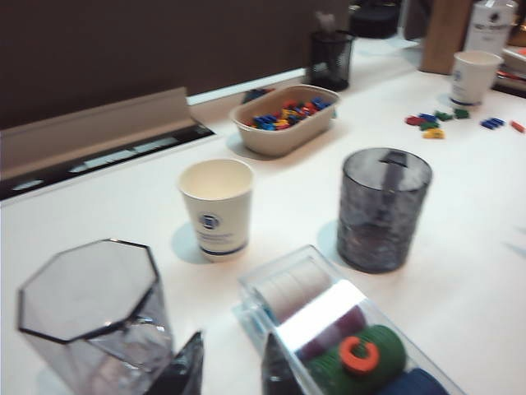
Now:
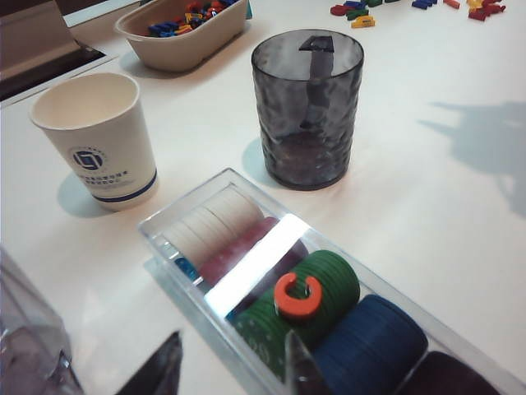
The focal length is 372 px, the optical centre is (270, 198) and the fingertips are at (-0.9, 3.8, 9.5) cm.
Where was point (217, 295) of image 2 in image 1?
[293, 341]
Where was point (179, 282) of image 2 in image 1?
[263, 327]
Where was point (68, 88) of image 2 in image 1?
[204, 167]
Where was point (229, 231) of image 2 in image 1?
[306, 295]
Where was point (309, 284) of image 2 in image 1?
[368, 349]
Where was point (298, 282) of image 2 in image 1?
[359, 346]
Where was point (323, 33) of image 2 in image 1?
[400, 151]
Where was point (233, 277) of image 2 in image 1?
[306, 330]
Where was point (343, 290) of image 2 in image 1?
[393, 359]
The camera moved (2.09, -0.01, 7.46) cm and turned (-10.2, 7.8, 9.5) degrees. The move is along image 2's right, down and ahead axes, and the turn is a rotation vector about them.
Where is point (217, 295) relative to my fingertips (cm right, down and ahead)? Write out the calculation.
Same point in image 1: (293, 341)
Lens distortion: small
Without the rotation = (293, 341) rotated by (10.2, -7.8, -9.5) degrees = (259, 268)
Parallax in x = 259 - 217 = 42 px
Pixels from centre = 259 - 270 = -11 px
Depth = (focal length * move right - pixels from centre * move ahead) / parallax = (372 * 2.09 - (-11) * 7.46) / 42 = (777.48 - (-82.06)) / 42 = 859.54 / 42 = 20.5 cm
Right of the camera = (x - centre x) * depth / focal length = (217 - 270) * 20.5 / 372 = -2.9 cm
Down from the camera = (y - centre y) * depth / focal length = (295 - 198) * 20.5 / 372 = 5.3 cm
Offset = (right, down, depth) - fingertips = (-2.9, 5.3, 20.5) - (-0.9, 3.8, 9.5) = (-2.0, 1.5, 11.0) cm
Is that point where the fingertips would close? no
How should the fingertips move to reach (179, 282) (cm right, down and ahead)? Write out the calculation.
Same point in image 1: (263, 327)
Lens distortion: small
Without the rotation = (263, 327) rotated by (10.2, -7.8, -9.5) degrees = (229, 261)
Parallax in x = 229 - 179 = 50 px
Pixels from centre = 229 - 270 = -41 px
Depth = (focal length * move right - pixels from centre * move ahead) / parallax = (372 * 2.09 - (-41) * 7.46) / 50 = (777.48 - (-305.86)) / 50 = 1083.34 / 50 = 21.7 cm
Right of the camera = (x - centre x) * depth / focal length = (179 - 270) * 21.7 / 372 = -5.3 cm
Down from the camera = (y - centre y) * depth / focal length = (282 - 198) * 21.7 / 372 = 4.9 cm
Offset = (right, down, depth) - fingertips = (-5.3, 4.9, 21.7) - (-0.9, 3.8, 9.5) = (-4.4, 1.1, 12.2) cm
Is that point where the fingertips would close? no
